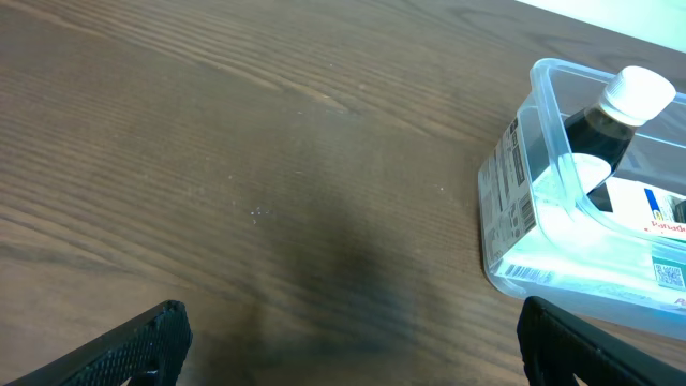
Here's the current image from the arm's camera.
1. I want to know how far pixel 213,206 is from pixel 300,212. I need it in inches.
2.2
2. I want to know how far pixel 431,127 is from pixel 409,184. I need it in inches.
2.9
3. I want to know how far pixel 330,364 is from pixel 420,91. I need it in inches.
10.2
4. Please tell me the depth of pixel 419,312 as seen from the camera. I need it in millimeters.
214
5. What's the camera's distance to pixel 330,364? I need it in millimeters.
188
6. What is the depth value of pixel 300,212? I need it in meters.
0.238
